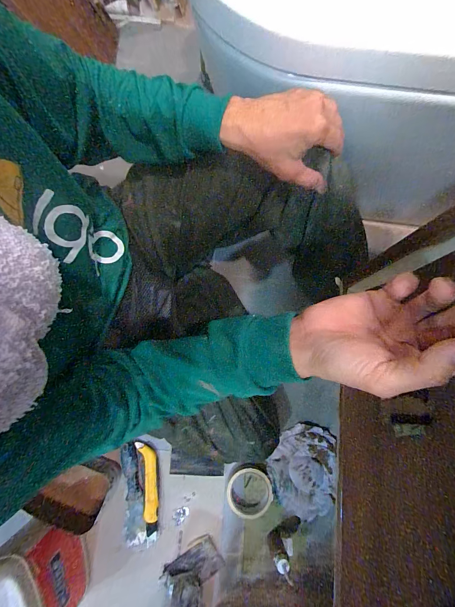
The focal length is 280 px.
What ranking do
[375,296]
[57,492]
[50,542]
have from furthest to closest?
[57,492], [50,542], [375,296]

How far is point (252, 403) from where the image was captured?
54.5 centimetres

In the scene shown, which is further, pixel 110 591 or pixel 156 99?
pixel 110 591

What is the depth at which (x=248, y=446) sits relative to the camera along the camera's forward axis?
520mm

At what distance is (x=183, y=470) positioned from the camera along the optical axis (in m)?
0.623

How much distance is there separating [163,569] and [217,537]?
12.8cm

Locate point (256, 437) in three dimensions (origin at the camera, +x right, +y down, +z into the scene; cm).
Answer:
(5.4, 24.8, 52.4)

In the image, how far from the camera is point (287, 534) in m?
0.614

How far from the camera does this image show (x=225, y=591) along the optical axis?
58.0cm

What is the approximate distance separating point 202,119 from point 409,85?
9.78 inches

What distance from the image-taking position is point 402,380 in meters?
0.187

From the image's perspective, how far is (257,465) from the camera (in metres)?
0.625

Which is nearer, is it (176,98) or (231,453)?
(176,98)

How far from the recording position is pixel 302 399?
2.082 feet

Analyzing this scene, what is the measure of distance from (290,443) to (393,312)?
1.647ft

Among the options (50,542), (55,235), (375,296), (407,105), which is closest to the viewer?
(375,296)

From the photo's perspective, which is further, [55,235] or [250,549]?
[250,549]

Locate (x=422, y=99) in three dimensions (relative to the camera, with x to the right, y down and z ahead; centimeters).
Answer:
(24.2, -25.3, 35.0)

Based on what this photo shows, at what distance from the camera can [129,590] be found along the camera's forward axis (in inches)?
23.17

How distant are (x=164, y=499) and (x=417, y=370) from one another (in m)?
0.632

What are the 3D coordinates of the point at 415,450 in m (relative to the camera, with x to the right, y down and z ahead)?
(0.351, 0.275, 0.526)

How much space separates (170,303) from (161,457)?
0.379 m

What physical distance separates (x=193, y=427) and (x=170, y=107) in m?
0.495
